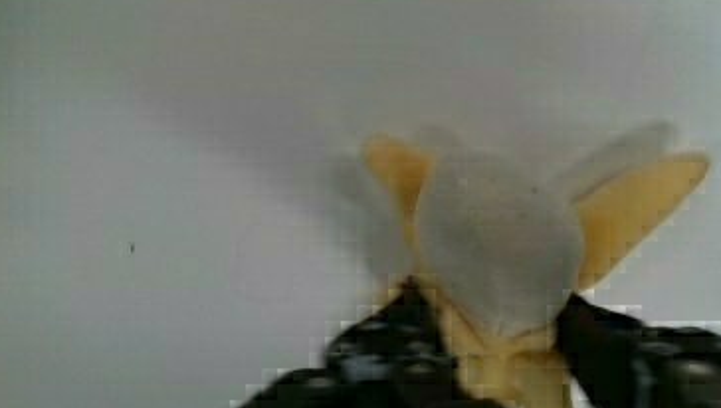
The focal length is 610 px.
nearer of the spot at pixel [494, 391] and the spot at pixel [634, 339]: the spot at pixel [634, 339]
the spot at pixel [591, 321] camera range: 147 millimeters
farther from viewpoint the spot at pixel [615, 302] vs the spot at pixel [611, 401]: the spot at pixel [615, 302]
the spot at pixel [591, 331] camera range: 145 millimeters
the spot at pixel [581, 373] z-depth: 152 millimeters
